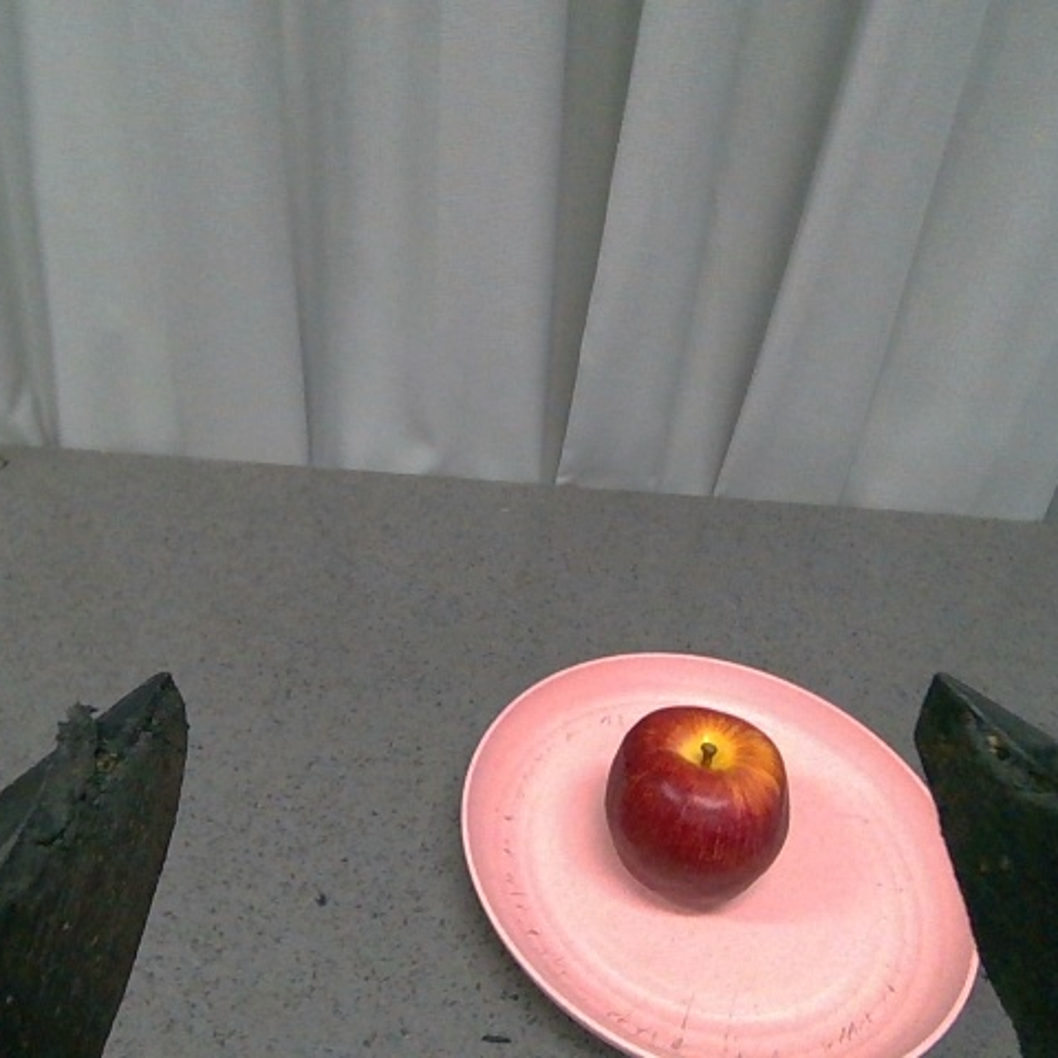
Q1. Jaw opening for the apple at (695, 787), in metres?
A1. 0.075m

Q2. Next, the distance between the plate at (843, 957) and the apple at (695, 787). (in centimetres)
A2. 10.3cm

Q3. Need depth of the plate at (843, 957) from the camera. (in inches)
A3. 14.6in

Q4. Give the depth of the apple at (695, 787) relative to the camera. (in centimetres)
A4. 35.7cm

